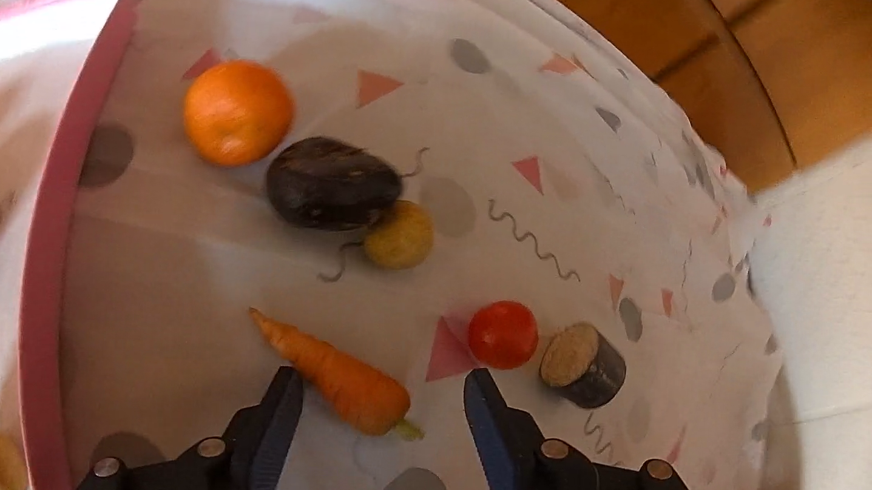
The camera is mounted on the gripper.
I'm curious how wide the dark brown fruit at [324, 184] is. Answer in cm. Around 4.6 centimetres, I'd say.
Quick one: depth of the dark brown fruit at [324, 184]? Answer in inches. I'd say 4.5 inches.
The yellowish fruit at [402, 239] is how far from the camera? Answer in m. It's about 0.134 metres away.
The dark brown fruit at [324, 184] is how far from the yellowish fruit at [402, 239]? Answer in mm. Approximately 36 millimetres.
